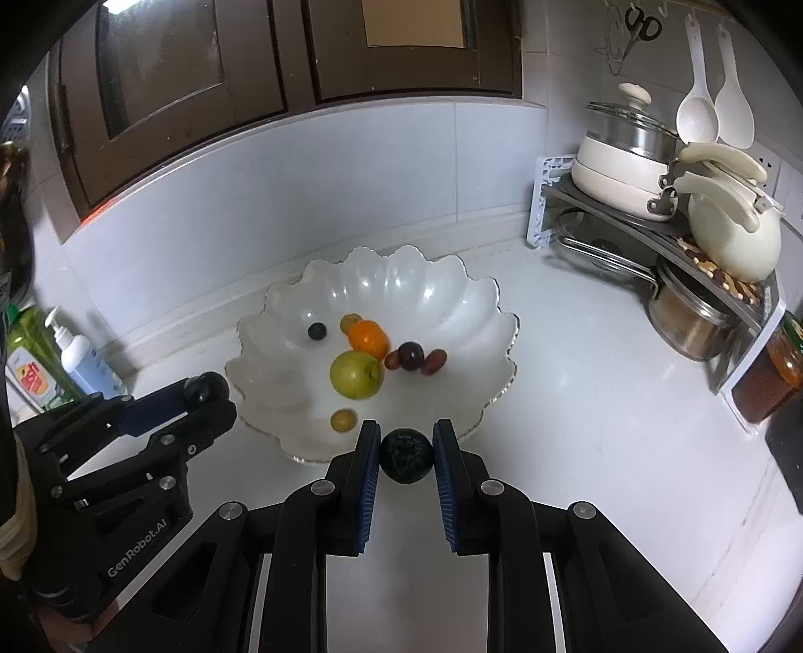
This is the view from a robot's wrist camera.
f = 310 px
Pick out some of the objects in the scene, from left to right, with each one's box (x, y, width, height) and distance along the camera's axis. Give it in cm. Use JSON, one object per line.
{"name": "white scalloped bowl", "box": [225, 246, 293, 217], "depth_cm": 31.6}
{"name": "green apple", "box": [330, 351, 53, 48], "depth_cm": 27.4}
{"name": "orange fruit", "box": [347, 319, 42, 42], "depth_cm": 31.0}
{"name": "white cooking pot", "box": [572, 83, 106, 138], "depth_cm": 26.4}

